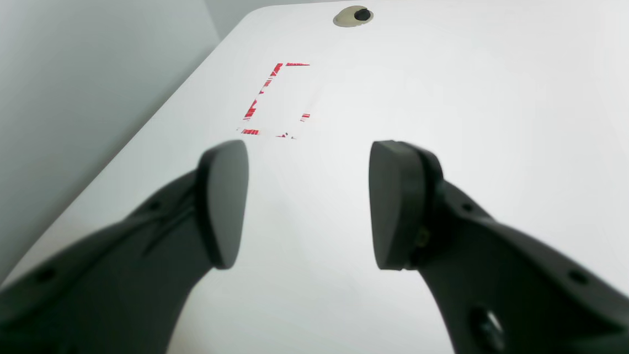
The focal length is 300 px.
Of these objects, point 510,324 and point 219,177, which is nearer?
point 510,324

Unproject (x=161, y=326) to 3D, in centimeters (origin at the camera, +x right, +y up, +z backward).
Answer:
(-3.8, -3.7, -7.4)

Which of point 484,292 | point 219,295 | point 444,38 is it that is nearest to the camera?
point 484,292

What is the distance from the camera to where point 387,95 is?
0.351 metres

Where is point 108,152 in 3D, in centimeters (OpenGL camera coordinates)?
(-36.8, 4.4, -53.5)

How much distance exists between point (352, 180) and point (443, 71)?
0.196 meters

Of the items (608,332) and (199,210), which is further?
(199,210)

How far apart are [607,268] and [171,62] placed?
0.751 meters

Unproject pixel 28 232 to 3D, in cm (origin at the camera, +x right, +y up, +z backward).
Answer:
(-41.4, -8.0, -42.9)

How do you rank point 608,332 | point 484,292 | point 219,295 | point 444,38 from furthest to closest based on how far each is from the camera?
point 444,38 > point 219,295 > point 484,292 > point 608,332

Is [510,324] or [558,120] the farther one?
[558,120]

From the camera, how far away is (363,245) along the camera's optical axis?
0.234 meters

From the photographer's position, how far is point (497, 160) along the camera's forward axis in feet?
0.855

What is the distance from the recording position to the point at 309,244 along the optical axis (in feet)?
0.801

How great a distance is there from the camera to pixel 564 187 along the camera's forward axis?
0.232 metres

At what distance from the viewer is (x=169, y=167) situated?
34.3 centimetres

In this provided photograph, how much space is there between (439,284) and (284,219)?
0.190m

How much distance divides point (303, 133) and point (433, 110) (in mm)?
142

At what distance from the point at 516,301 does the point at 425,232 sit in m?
0.029

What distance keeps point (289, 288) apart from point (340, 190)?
3.82 inches

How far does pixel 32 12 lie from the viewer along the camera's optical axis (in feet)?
1.371

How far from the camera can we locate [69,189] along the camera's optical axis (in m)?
0.477

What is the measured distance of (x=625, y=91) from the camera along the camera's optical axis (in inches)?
11.15
